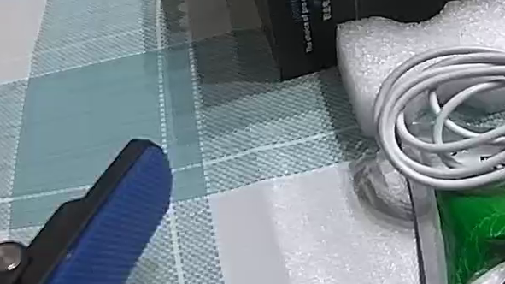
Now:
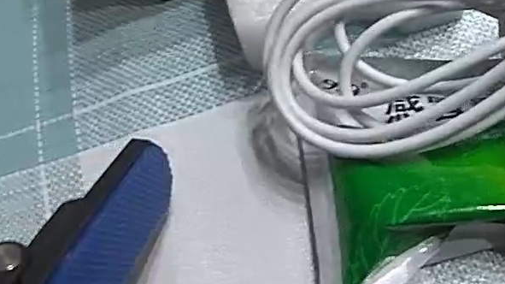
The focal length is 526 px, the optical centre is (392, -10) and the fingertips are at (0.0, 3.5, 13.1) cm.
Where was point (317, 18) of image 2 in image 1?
[416, 87]
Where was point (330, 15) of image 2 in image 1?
[426, 86]
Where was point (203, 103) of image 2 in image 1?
[323, 161]
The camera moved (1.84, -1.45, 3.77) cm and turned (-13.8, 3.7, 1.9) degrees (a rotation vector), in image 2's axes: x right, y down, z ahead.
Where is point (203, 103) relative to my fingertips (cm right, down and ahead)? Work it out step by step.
In image 1: (323, 161)
Lens distortion: too large to triangulate
Depth ≈ 13.2 cm
Right of the camera ≈ -5.1 cm
Down from the camera ≈ 3.0 cm
From the fingertips = (right, down, depth) - fingertips = (-5.1, 3.0, 13.2) - (0.0, 3.5, 13.1) = (-5.1, -0.5, 0.1) cm
Between the fingers? no
